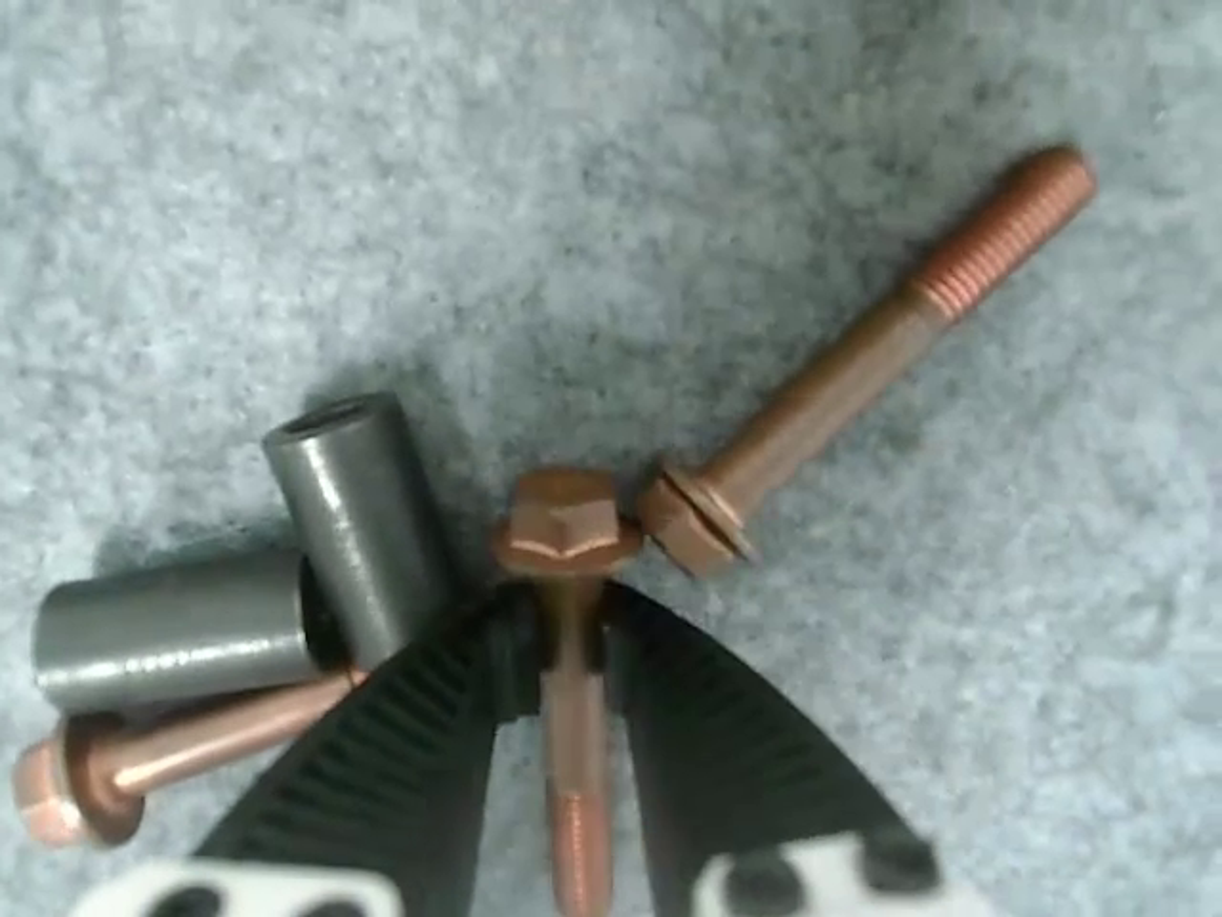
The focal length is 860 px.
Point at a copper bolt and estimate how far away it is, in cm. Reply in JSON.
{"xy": [694, 511], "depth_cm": 11.5}
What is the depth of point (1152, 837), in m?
0.158
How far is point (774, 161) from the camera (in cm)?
11.5
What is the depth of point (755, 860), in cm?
7.7
